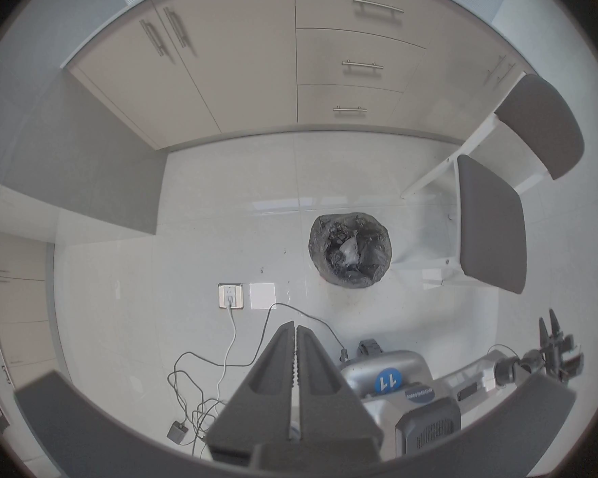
What depth would a depth sensor at the camera report for the point at (398, 325)?
Approx. 717 mm.

What depth would a depth sensor at the camera report for the point at (427, 120)?
Approx. 665 mm.

What depth would a depth sensor at the camera report for the point at (375, 235)?
Approx. 554 mm.

